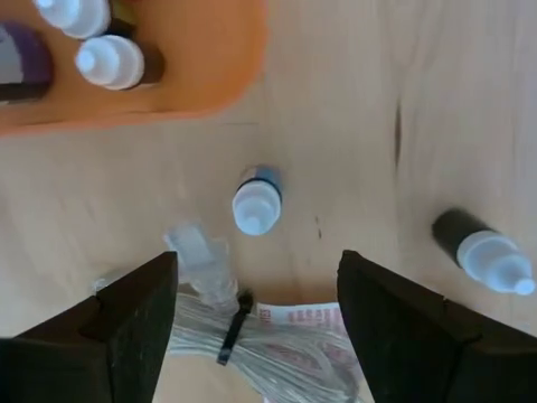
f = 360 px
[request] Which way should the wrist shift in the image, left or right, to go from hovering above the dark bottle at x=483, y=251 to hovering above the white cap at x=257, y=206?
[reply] left
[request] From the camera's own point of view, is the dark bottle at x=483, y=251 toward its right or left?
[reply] right
